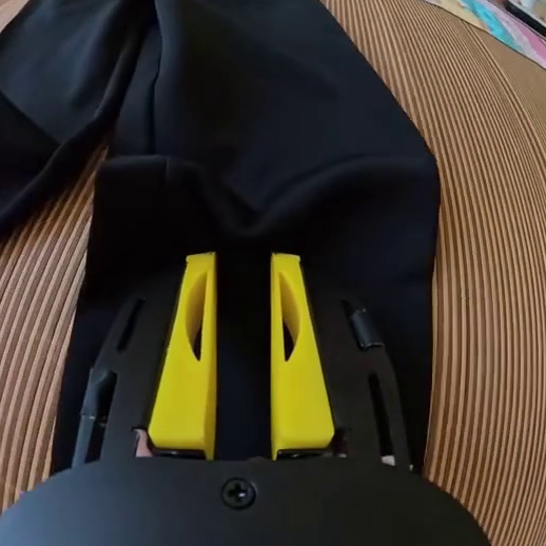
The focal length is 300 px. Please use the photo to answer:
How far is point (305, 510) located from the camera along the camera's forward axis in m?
0.043

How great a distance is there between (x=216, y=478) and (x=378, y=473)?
0.101ft

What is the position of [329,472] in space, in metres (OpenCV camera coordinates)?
(0.011, 0.037, 0.049)

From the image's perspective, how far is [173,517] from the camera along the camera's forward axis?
39 millimetres

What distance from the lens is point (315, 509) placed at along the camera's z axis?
0.043 meters

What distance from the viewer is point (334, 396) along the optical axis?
0.070m

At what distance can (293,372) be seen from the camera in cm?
7.5

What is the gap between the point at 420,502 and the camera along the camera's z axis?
44mm

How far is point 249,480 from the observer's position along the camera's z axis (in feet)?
0.153

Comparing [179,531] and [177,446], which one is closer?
[179,531]

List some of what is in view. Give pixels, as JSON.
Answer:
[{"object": "pants", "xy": [238, 97]}]

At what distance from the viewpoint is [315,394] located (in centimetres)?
7.0

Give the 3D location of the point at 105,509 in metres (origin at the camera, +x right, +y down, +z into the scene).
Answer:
(-0.029, 0.043, 0.038)

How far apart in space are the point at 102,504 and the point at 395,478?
55mm
